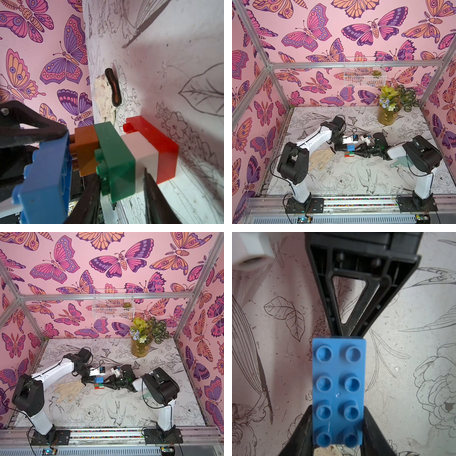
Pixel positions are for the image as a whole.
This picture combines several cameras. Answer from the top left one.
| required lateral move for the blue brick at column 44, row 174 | Left. |
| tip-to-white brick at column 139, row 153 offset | Right: 0.01m; up: 0.02m; forward: 0.01m. |
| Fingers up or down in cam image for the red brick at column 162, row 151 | Up. |
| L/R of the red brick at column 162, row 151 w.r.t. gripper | Right. |
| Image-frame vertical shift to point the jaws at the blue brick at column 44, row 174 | Up. |
